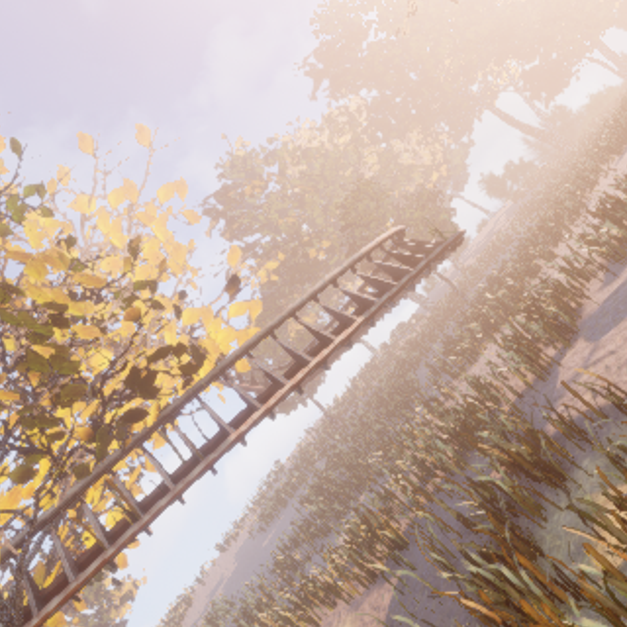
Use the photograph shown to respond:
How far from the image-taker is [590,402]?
12.4 metres

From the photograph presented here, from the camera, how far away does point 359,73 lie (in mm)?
62387

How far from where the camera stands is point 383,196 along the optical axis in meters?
44.5

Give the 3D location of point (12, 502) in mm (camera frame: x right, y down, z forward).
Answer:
(-6096, 3690, 13403)

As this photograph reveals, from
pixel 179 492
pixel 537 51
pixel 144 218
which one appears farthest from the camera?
pixel 537 51

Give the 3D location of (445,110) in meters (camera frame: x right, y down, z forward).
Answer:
(13.99, -21.67, 63.75)

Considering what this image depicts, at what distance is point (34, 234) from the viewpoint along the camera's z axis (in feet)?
42.7

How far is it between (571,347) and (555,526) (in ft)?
20.4

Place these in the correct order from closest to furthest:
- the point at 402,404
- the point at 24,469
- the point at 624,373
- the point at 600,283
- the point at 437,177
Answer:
1. the point at 624,373
2. the point at 24,469
3. the point at 600,283
4. the point at 402,404
5. the point at 437,177

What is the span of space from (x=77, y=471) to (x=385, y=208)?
3350cm

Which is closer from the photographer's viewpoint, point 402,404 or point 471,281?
point 402,404

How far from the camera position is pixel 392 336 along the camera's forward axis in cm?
7416

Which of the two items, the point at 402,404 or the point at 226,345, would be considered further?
the point at 402,404

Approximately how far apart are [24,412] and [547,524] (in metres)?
9.24

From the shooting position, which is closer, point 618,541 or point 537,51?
point 618,541

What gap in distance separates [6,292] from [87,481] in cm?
709

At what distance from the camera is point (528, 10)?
192 feet

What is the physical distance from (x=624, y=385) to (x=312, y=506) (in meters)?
28.8

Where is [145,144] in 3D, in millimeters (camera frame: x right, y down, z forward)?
(-4279, -4397, 15491)

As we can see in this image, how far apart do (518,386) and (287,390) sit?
6.95m

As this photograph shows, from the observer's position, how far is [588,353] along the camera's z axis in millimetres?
14427

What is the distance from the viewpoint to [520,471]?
12.5 m

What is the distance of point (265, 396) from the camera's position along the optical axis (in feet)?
55.8
